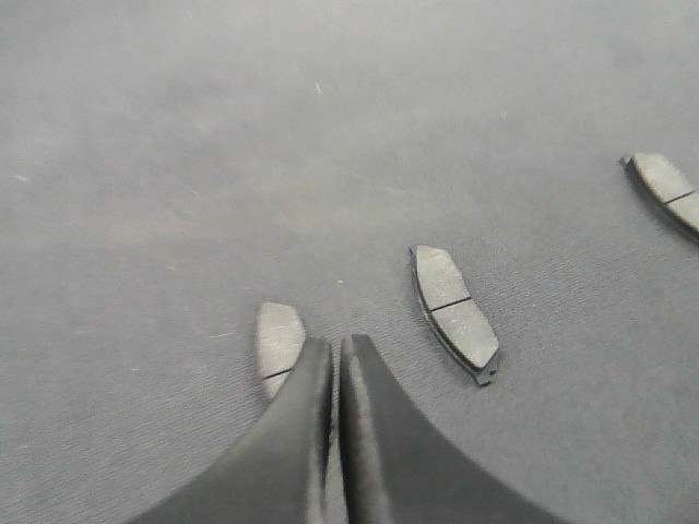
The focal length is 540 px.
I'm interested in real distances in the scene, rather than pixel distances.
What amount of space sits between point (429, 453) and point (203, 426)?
0.291 meters

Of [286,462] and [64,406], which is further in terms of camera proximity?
[64,406]

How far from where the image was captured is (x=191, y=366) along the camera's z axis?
1.176 ft

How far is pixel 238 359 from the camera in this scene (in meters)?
0.361

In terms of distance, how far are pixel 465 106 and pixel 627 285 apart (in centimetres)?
22.2

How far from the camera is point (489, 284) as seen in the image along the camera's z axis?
0.395m

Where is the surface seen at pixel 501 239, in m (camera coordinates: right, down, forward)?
(0.129, 0.001, 0.420)

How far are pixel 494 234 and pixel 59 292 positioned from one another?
1.080ft

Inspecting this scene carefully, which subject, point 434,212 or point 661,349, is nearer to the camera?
point 661,349

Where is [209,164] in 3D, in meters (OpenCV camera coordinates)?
(-0.111, -0.066, 0.474)

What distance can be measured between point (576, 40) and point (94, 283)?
1.750 ft

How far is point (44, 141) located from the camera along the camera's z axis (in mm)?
493

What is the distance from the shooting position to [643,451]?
0.326m

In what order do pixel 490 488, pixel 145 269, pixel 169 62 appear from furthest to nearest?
pixel 169 62
pixel 145 269
pixel 490 488

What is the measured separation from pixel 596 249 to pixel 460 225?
103mm

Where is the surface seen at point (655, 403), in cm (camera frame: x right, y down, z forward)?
(20.3, 10.4, 34.3)

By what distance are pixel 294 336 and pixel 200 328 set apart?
0.069 m

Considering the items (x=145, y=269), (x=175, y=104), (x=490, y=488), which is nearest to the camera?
(x=490, y=488)

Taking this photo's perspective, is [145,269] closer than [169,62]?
Yes

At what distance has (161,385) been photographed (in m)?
0.351

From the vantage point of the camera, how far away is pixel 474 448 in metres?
0.328

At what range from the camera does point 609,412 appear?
34.0 cm

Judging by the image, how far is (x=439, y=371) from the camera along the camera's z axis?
35.6cm
